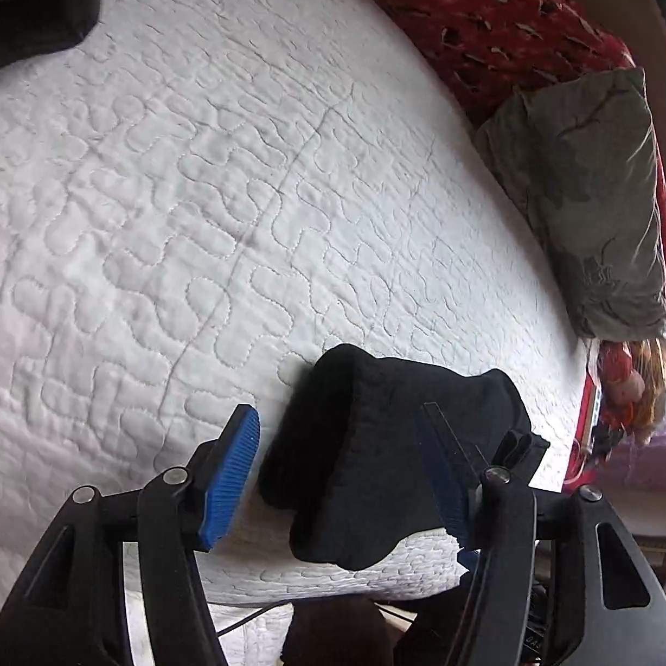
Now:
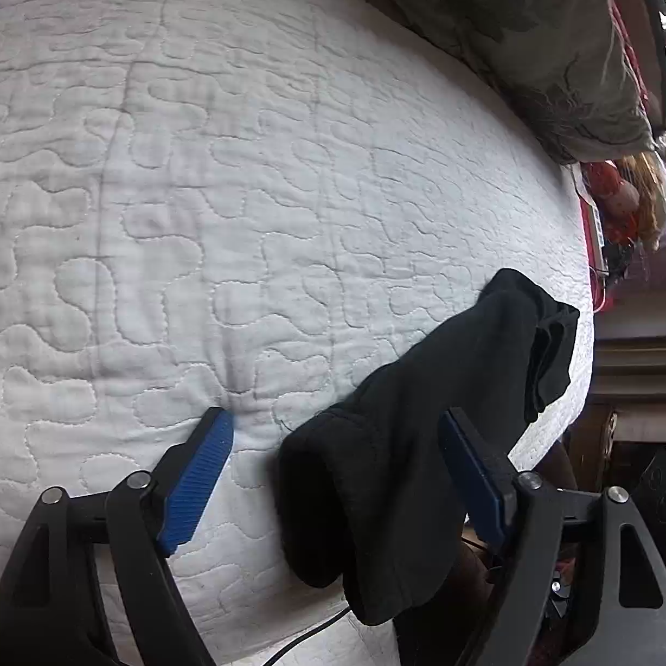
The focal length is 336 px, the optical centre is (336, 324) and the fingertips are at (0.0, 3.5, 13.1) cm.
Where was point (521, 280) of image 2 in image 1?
[507, 383]
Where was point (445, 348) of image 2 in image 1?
[439, 381]
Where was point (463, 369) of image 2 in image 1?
[446, 402]
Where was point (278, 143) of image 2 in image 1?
[387, 202]
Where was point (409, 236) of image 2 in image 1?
[439, 303]
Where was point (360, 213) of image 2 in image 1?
[415, 269]
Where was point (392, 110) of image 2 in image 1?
[458, 222]
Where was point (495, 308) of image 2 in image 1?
[480, 385]
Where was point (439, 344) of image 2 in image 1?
[431, 373]
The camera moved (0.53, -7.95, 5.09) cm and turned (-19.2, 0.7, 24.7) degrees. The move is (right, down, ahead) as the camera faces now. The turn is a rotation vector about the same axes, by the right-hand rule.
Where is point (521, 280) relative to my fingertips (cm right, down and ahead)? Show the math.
In image 1: (507, 383)
Lens distortion: noticeable, but triangulation still works here
Corrected for the turn = (507, 383) rotated by (19.2, -0.7, -24.7) degrees = (492, 194)
Shift in y = 194 - 280 = -86 px
Pixels from centre = 194 - 324 = -130 px
Depth = (focal length × move down - pixels from centre × move ahead) / shift = (336 × (-7.95) - (-130) × 5.09) / (-86) = (-2671.2 - (-661.7)) / (-86) = -2009.5 / (-86) = 23.4 cm
Right of the camera ≈ 14.6 cm
Down from the camera ≈ -3.4 cm
Offset = (right, down, depth) - fingertips = (14.6, -3.4, 23.4) - (0.0, 3.5, 13.1) = (14.6, -6.9, 10.3) cm
If I closed now, would that point be between the fingertips? no
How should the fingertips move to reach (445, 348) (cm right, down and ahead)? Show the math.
In image 1: (439, 381)
Lens distortion: small
Corrected for the turn = (439, 381) rotated by (19.2, -0.7, -24.7) degrees = (427, 222)
Shift in y = 222 - 348 = -126 px
Pixels from centre = 222 - 324 = -102 px
Depth = (focal length × move down - pixels from centre × move ahead) / shift = (336 × (-7.95) - (-102) × 5.09) / (-126) = (-2671.2 - (-519.18)) / (-126) = -2152.02 / (-126) = 17.1 cm
Right of the camera ≈ 5.8 cm
Down from the camera ≈ 1.3 cm
Offset = (right, down, depth) - fingertips = (5.8, 1.3, 17.1) - (0.0, 3.5, 13.1) = (5.8, -2.2, 4.0) cm
If I closed now, would that point be between the fingertips? no
